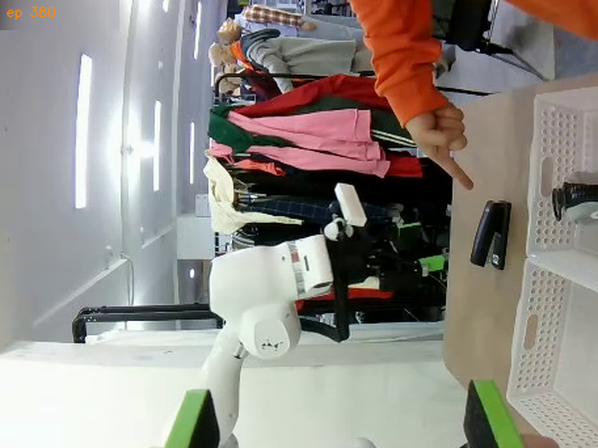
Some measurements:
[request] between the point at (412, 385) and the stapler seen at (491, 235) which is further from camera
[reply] Given the point at (412, 385) and the stapler seen at (491, 235), the farther one from the lens is the point at (412, 385).
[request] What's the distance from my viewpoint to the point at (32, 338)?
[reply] Measured from the camera, the point at (32, 338) is 231 centimeters away.
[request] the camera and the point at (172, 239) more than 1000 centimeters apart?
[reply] no
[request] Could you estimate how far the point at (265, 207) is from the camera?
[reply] The camera sees the point at (265, 207) at a depth of 196 centimeters.
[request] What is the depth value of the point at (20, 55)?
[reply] The distance between the lens and the point at (20, 55) is 222 centimeters.
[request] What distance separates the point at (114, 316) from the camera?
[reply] The distance from the camera to the point at (114, 316) is 214 centimeters.
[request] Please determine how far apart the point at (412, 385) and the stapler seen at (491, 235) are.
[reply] Going straight from the point at (412, 385) to the stapler seen at (491, 235) covers 144 centimeters.
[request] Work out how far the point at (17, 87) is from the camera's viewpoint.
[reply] Along the camera's viewing axis, the point at (17, 87) is 222 centimeters out.
